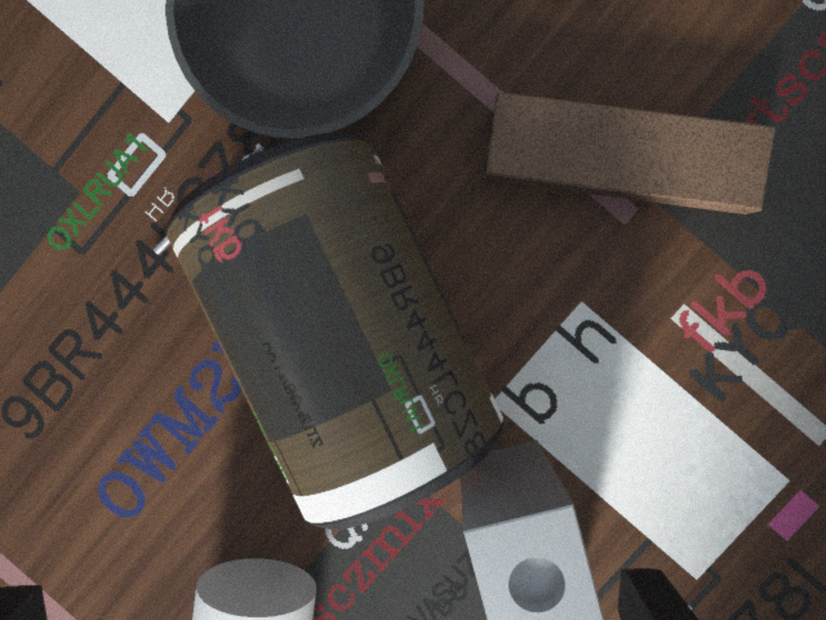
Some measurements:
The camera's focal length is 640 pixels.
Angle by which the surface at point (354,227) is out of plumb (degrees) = 52°
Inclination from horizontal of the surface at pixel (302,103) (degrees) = 36°
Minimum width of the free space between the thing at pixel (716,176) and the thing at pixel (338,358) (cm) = 3.6cm
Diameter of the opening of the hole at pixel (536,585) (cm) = 1.6cm
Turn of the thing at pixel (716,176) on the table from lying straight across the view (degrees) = 8°
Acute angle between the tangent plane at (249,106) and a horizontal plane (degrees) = 57°
